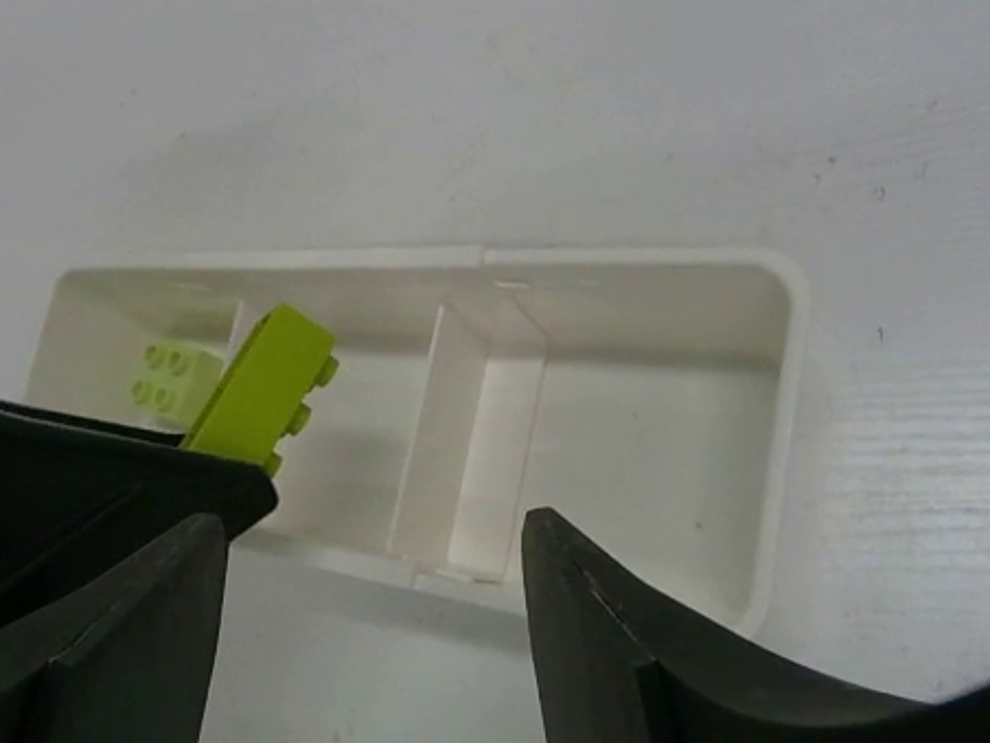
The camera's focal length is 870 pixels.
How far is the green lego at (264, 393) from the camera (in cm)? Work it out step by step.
Actual span ≈ 2.6 cm
Endpoints: (227, 371), (308, 419)
Apparent span = sqrt((308 - 227)^2 + (419 - 371)^2) = 94 px
Distance = focal length * actual span / apparent span = 870 * 2.6 / 94 = 24.1 cm
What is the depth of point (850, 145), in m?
0.265
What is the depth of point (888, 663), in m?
0.225
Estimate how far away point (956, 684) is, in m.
0.217
